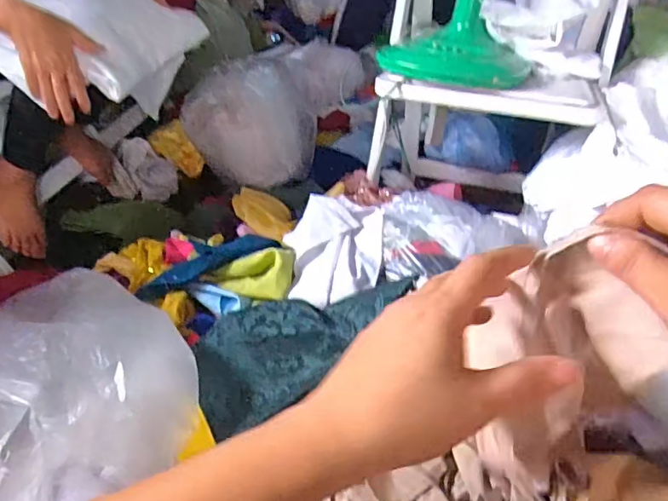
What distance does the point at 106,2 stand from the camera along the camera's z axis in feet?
3.135

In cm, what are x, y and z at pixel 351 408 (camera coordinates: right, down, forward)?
(0.8, 7.3, 24.3)

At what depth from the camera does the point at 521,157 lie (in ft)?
4.437

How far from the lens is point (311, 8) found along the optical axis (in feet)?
7.454

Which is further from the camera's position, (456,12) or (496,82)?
(456,12)

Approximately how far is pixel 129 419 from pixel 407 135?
1044mm

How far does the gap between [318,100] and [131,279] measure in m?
1.022

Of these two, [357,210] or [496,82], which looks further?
[357,210]

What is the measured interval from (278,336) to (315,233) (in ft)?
0.802

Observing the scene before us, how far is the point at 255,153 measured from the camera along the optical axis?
127.7 cm

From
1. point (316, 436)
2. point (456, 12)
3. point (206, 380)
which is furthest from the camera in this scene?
point (456, 12)

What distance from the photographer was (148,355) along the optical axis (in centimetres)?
63.3

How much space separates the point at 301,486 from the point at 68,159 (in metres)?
1.324

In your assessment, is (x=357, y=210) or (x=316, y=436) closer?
(x=316, y=436)

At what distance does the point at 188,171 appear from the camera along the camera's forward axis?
5.054 ft

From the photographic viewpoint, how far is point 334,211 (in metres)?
0.969

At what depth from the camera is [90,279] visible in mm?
848

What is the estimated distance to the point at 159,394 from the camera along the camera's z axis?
24.61 inches

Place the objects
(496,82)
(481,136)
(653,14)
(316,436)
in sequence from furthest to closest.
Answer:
(481,136) → (653,14) → (496,82) → (316,436)

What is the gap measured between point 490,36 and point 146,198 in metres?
0.968

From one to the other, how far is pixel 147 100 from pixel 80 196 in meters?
0.468

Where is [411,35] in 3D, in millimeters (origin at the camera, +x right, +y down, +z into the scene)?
(177, -492, 1207)

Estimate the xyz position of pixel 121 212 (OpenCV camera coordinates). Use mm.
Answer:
(-562, -100, 1395)
